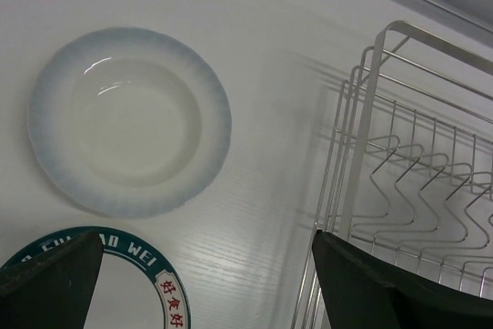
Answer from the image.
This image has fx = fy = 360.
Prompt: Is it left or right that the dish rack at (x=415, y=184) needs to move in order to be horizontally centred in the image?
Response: Left.

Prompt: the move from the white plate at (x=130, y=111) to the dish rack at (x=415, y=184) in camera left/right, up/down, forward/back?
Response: Right 12.7 inches, down 2.7 inches, forward 3.1 inches.

